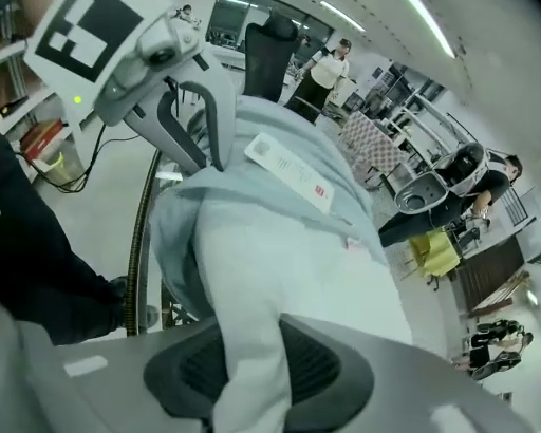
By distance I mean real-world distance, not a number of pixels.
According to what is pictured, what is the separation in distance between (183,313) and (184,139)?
0.240 m

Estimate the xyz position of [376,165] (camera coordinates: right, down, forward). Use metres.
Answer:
(1.564, -0.785, 2.115)

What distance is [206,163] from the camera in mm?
161

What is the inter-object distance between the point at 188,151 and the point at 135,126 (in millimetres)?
53

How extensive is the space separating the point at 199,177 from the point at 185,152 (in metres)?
0.027

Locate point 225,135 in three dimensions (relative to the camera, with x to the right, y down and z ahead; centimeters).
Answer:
(-4.0, -7.6, 13.8)

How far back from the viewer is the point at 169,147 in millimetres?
124

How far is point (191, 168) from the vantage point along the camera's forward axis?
0.144 meters

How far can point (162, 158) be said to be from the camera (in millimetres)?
316

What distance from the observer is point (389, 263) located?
1636mm

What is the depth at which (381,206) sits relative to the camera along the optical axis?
2358mm

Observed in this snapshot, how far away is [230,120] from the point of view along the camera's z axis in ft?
0.431

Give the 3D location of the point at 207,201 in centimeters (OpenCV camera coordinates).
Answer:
(-5.9, -1.5, 14.4)

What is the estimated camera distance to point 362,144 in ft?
6.698

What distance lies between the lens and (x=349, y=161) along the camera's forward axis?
272.3cm
